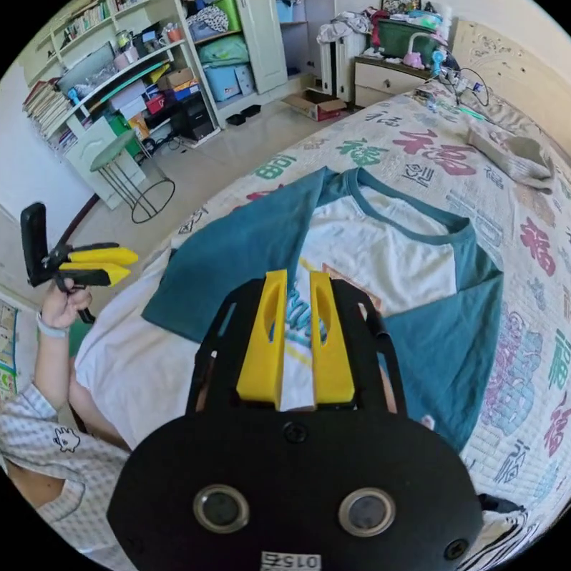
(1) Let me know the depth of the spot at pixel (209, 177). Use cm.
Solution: approx. 104.6 cm
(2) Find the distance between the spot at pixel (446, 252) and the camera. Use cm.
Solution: approx. 19.8 cm
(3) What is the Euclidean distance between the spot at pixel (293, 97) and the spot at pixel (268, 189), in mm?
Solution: approx. 1475 mm
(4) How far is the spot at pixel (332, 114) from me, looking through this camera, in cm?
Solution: approx. 106.6 cm
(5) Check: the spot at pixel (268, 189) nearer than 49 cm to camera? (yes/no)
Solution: yes
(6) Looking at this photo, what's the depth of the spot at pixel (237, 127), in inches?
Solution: approx. 50.2 in
